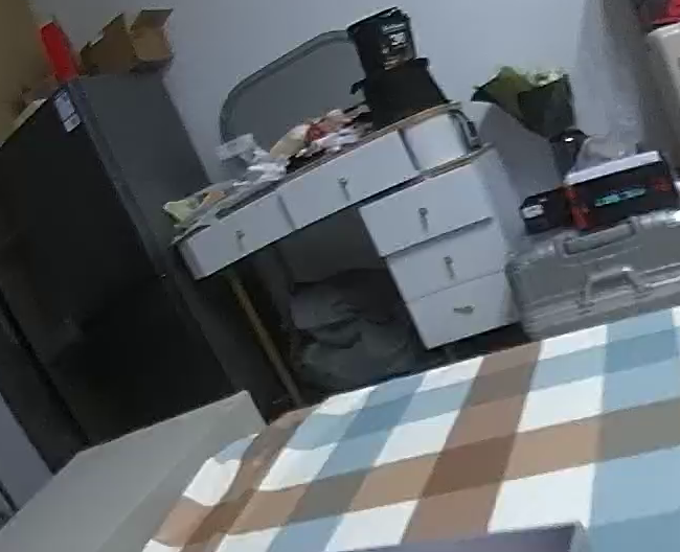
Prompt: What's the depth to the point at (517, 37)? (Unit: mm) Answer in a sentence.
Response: From where the picture was taken, the point at (517, 37) is about 1943 millimeters away.

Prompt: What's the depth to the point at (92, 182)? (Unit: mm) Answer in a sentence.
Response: From where the picture was taken, the point at (92, 182) is about 2081 millimeters away.

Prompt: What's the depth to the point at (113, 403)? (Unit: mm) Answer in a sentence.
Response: From where the picture was taken, the point at (113, 403) is about 2441 millimeters away.

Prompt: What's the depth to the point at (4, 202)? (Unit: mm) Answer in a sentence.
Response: From where the picture was taken, the point at (4, 202) is about 2347 millimeters away.

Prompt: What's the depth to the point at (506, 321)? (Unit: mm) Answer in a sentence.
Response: From where the picture was taken, the point at (506, 321) is about 1754 millimeters away.

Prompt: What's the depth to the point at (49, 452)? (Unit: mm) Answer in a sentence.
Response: From where the picture was taken, the point at (49, 452) is about 2778 millimeters away.

